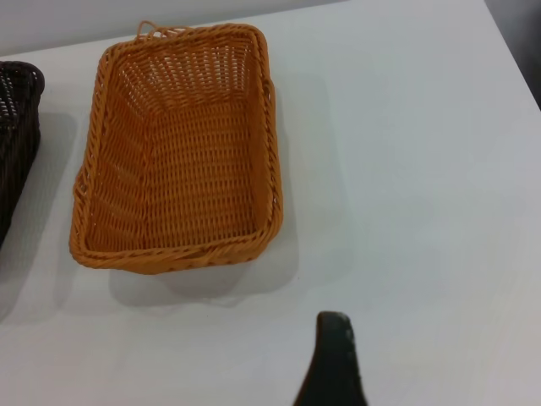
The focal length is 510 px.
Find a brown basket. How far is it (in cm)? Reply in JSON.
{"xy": [178, 152], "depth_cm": 60.4}
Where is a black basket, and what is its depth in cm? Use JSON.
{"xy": [17, 127], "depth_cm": 57.5}
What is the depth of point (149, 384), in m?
0.468
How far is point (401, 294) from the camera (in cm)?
48.4
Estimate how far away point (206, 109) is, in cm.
63.4
